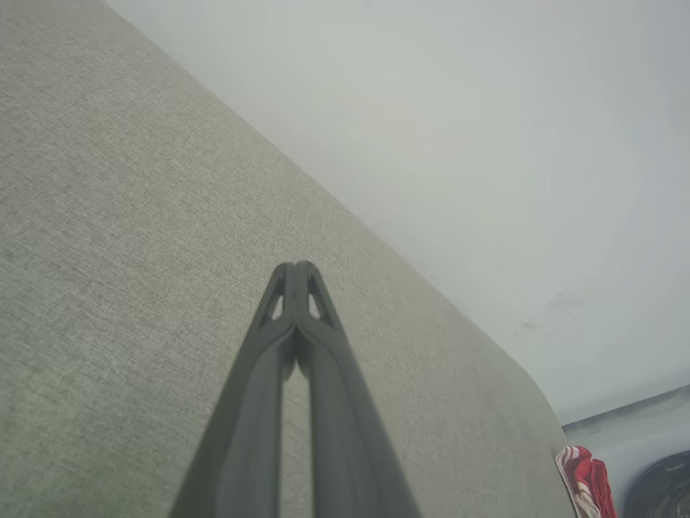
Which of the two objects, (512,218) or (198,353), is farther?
(512,218)

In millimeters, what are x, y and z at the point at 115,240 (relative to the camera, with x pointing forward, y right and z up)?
(184, -128, 10)

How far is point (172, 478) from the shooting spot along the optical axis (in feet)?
0.502

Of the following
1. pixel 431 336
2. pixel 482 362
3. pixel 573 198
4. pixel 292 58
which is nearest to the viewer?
pixel 431 336

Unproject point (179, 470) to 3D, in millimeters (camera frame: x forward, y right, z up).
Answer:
(156, -76, -98)

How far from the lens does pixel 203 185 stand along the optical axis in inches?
10.34

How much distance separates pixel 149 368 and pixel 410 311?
28.5cm

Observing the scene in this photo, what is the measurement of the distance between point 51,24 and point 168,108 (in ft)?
0.351

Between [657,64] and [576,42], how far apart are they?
13.8 cm

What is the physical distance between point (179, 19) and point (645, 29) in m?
0.712

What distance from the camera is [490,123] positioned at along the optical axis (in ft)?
2.019

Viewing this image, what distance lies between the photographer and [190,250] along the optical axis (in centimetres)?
21.9

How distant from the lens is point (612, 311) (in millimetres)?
885

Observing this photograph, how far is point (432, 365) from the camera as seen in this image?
1.192ft

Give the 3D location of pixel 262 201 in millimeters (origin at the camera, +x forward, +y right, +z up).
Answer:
(310, -74, 52)

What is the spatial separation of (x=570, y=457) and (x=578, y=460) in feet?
0.037

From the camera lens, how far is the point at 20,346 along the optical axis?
133mm

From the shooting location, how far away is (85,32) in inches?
10.54

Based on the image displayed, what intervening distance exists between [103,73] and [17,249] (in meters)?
0.183

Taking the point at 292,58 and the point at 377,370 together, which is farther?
the point at 292,58

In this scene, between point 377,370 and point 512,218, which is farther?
point 512,218

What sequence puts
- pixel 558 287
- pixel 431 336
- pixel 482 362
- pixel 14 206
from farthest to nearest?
pixel 558 287 > pixel 482 362 > pixel 431 336 > pixel 14 206

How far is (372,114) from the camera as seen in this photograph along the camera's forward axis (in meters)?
0.606
